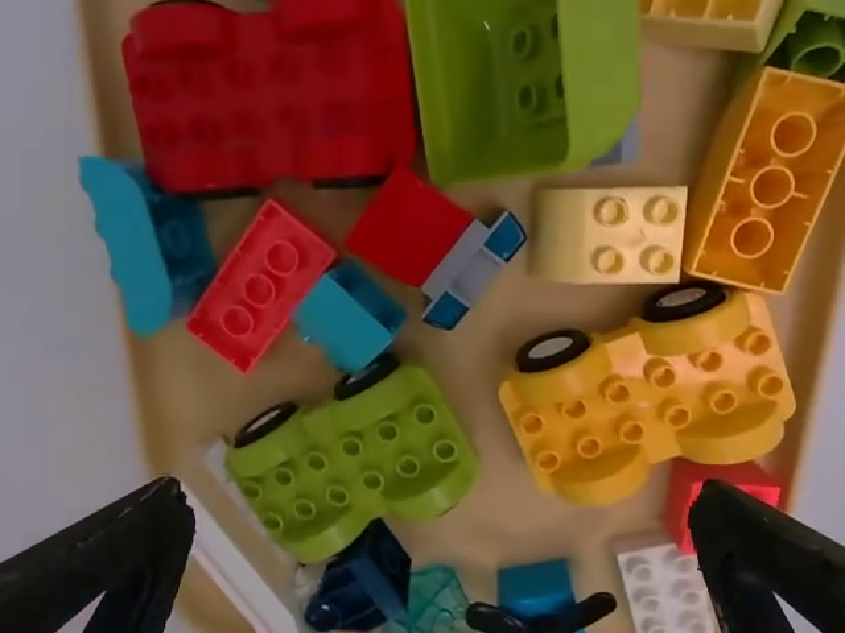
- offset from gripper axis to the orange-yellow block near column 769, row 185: Right: 10.6 centimetres, up: 4.0 centimetres.
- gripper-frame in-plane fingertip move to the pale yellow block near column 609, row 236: Right: 5.8 centimetres, up: 2.3 centimetres.
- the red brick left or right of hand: Left.
